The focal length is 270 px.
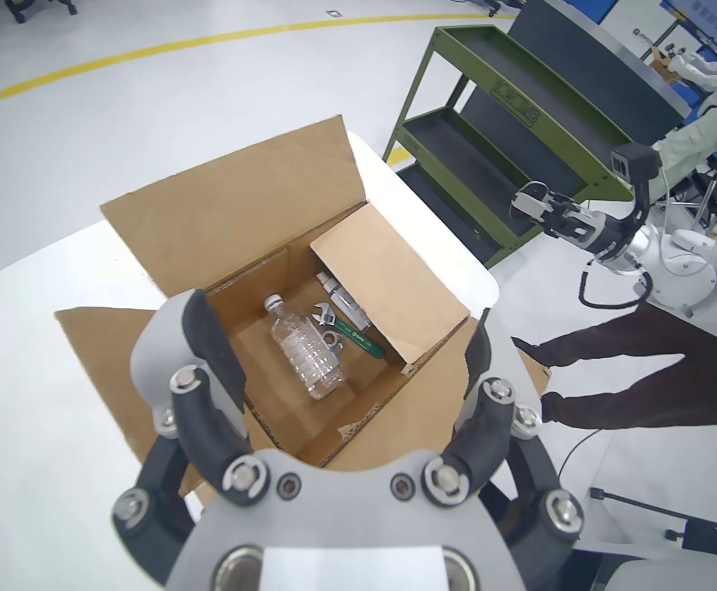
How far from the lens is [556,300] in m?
1.492

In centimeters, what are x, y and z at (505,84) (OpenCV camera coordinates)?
(43.6, -59.7, 70.0)

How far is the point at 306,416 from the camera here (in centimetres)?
43.4

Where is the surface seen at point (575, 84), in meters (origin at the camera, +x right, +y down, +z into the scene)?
(0.876, -0.832, 0.935)

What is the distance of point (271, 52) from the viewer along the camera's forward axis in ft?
5.931

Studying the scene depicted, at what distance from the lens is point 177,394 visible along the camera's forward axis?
0.232 ft

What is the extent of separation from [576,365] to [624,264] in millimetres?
1406

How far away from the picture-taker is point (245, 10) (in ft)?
6.455

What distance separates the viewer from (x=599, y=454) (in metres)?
1.211

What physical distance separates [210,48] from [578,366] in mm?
3007

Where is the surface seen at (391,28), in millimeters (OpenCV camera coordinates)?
(411, -2595, 2396)

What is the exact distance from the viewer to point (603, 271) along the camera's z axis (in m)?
1.692

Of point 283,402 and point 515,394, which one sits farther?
point 283,402

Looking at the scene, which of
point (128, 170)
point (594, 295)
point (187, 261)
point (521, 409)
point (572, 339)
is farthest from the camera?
point (594, 295)

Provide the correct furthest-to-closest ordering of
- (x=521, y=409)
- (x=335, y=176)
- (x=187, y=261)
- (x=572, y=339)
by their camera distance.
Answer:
(x=572, y=339) → (x=335, y=176) → (x=187, y=261) → (x=521, y=409)

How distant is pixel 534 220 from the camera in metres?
0.386

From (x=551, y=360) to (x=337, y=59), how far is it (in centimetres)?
247.6

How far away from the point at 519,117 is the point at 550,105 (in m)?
0.257

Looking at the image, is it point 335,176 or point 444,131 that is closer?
point 335,176

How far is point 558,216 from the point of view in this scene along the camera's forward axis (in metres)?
0.357

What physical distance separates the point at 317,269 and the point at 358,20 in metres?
3.112

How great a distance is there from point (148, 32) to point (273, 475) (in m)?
2.757

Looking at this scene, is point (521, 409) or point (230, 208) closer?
point (521, 409)
